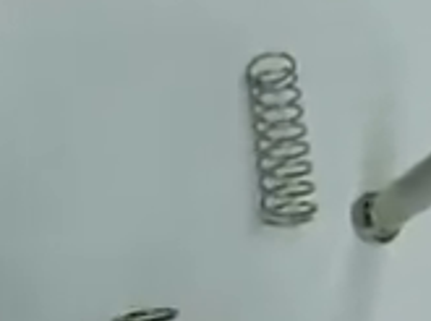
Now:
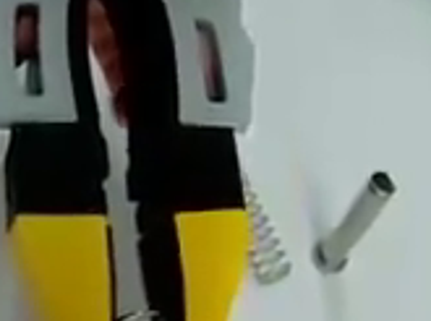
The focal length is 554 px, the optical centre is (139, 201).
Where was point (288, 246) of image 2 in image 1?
[322, 180]
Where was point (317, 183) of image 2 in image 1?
[392, 114]
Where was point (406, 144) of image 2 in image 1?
out of view
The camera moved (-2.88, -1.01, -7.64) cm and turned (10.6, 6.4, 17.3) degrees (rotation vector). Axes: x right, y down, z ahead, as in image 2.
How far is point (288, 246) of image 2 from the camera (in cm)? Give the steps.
In image 1: (322, 180)
Lens distortion: too large to triangulate
Depth by eye ~ 24.5 cm
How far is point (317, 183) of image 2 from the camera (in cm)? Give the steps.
In image 1: (392, 114)
Lens distortion: too large to triangulate
Depth by eye ~ 27.0 cm
